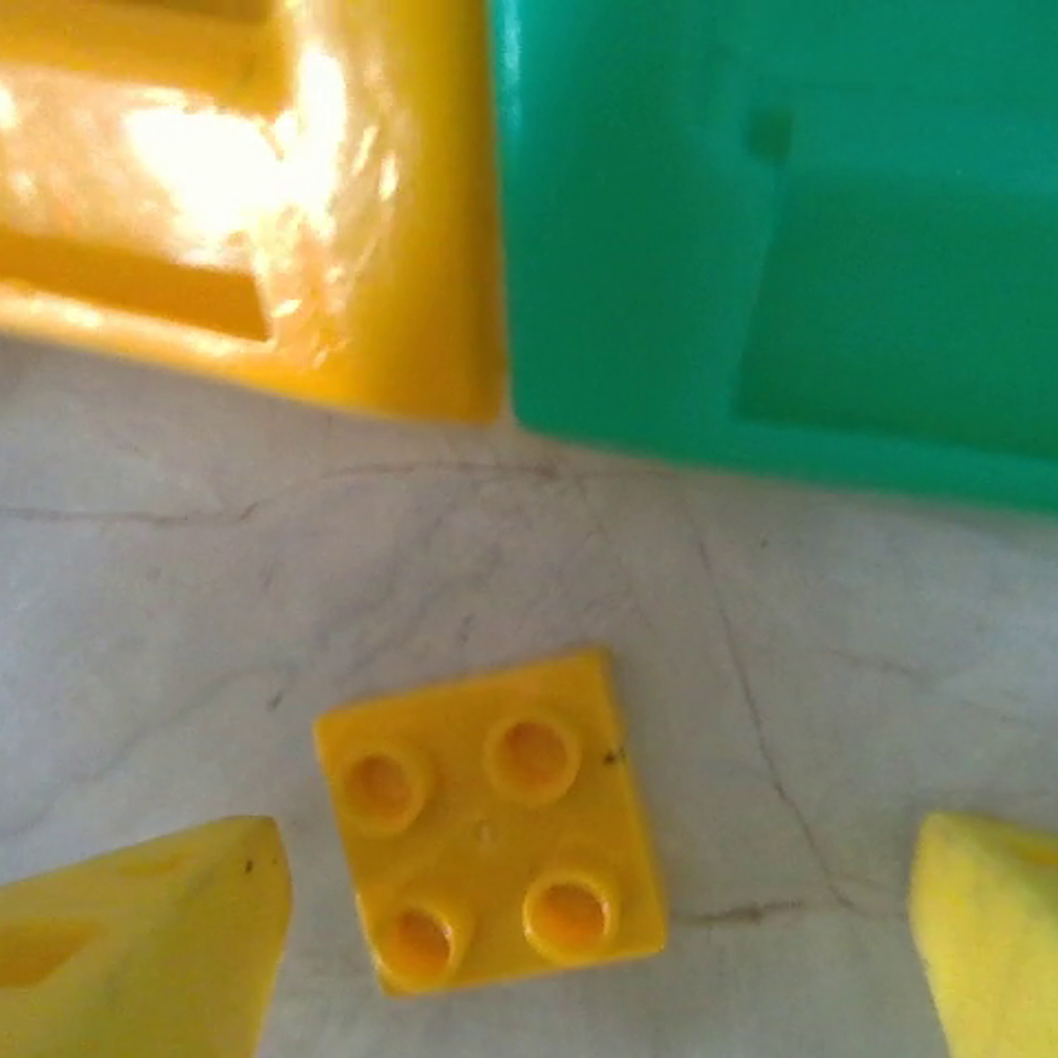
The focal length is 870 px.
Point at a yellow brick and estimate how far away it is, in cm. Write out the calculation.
Position in the image: (488, 823)
Endpoints: (459, 680), (528, 976)
Size in pixels = sqrt((528 - 459)**2 + (976 - 680)**2) = 304 px
True size ~ 3.1 cm
Distance = focal length * true size / size in pixels = 870 * 3.1 / 304 = 8.9 cm
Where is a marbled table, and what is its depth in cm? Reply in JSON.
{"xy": [880, 640], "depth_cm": 9.3}
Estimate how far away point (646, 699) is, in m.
0.096
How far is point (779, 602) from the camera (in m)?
0.094
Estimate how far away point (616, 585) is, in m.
0.096
